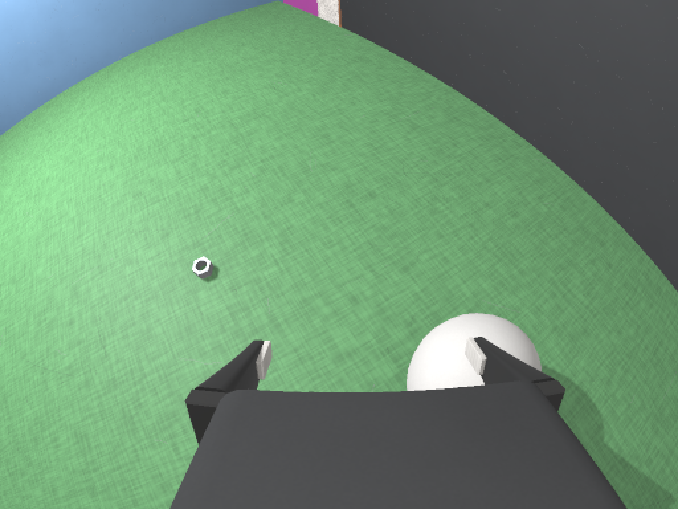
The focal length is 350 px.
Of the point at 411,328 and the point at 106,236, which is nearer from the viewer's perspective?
the point at 411,328

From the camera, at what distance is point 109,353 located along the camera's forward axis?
197mm

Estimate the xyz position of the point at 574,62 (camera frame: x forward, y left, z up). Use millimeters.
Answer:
(321, -299, 243)

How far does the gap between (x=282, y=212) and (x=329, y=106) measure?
144 mm

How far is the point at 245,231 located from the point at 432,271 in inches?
5.33

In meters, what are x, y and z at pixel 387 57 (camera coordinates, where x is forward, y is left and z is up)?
(0.391, -0.062, 0.252)

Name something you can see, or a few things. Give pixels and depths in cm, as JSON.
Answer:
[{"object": "nut", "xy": [199, 265], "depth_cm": 23.0}]

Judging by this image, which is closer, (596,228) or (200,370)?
(200,370)

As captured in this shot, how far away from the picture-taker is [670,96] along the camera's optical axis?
226mm

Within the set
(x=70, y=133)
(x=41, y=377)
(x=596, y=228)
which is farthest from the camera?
(x=70, y=133)

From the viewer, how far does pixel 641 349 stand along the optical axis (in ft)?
0.582

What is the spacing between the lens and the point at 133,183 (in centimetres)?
28.7

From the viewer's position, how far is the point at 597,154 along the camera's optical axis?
36.0 centimetres

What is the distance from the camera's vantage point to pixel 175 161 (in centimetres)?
29.9

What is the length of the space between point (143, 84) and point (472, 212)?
471mm

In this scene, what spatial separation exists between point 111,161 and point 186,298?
0.706ft

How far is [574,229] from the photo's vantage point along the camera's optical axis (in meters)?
0.236

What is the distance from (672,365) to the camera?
0.166 m
